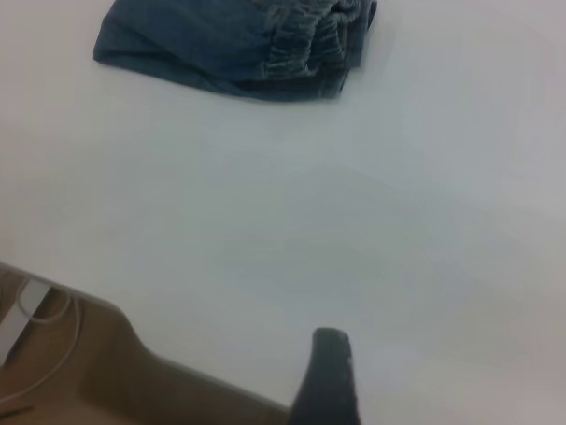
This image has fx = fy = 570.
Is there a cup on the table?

No, there isn't.

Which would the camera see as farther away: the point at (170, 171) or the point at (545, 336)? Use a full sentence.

Between the point at (545, 336) and the point at (170, 171), the one that lies farther from the camera is the point at (170, 171).

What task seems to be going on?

Probably folding or moving clothing

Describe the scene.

A folded or bunched piece of dark blue, denim-like fabric lies near the far edge of a mostly empty white table. A dark object, possibly part of the gripper, pokes in at the bottom. Below the table's edge at the lower left, a thin pale cable and a white object are visible against a brown area.

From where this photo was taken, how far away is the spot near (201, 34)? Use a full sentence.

The range from the camera to the spot near (201, 34) is 61.2 cm.

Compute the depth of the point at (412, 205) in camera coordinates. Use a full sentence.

The point at (412, 205) has a depth from the camera of 51.7 cm.

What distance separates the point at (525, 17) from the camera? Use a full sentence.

The distance from the camera to the point at (525, 17) comes out to 63.0 cm.

